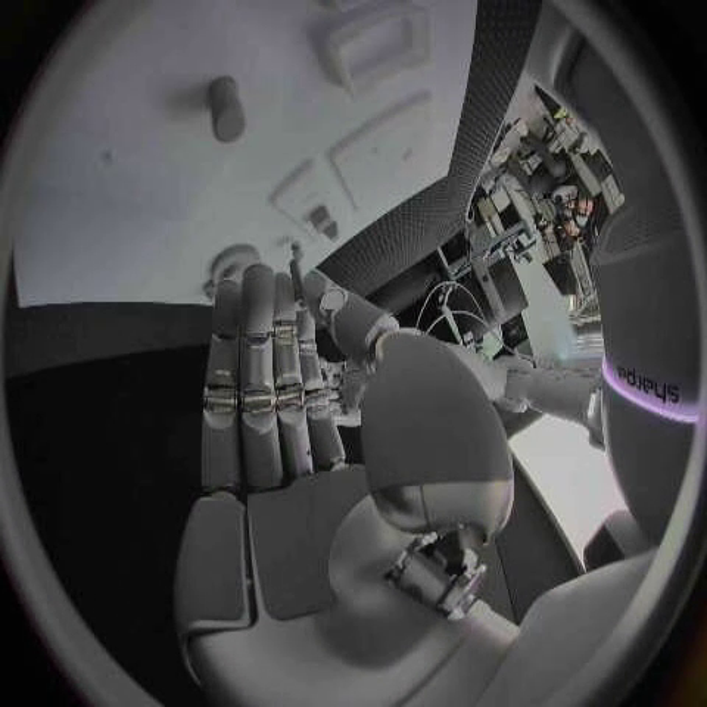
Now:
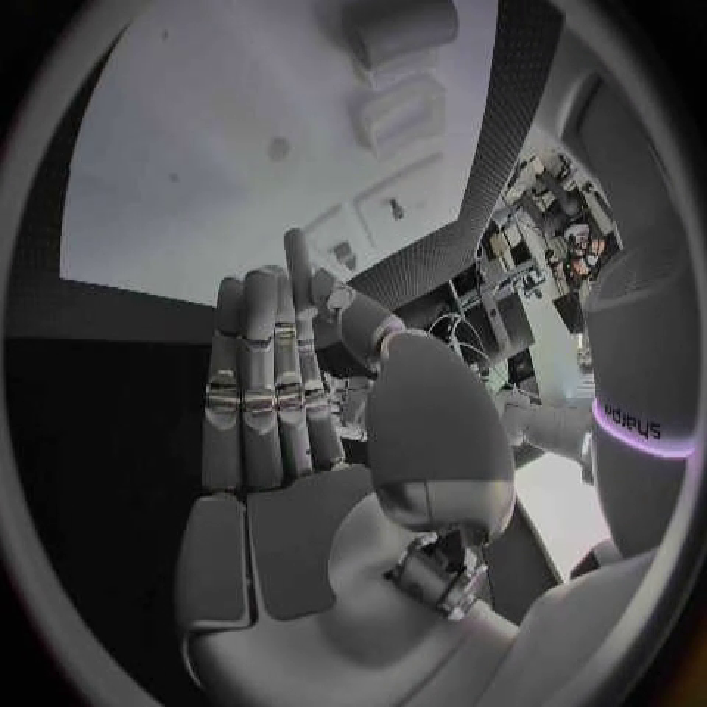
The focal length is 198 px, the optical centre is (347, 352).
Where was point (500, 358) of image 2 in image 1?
[494, 323]
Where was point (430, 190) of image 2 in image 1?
[417, 139]
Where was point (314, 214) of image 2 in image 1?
[281, 173]
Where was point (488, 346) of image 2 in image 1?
[483, 310]
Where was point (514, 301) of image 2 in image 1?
[506, 265]
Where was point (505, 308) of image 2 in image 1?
[497, 273]
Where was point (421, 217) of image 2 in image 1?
[409, 171]
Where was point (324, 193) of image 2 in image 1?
[291, 145]
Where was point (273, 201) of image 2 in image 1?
[228, 161]
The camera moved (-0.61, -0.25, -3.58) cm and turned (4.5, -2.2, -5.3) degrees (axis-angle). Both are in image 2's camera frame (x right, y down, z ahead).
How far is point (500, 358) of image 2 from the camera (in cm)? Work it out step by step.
Same point in image 1: (494, 323)
Lens distortion: too large to triangulate
Estimated depth ≈ 117.8 cm
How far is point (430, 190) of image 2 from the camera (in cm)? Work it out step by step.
Same point in image 1: (417, 139)
Lens distortion: too large to triangulate
Estimated depth ≈ 21.8 cm
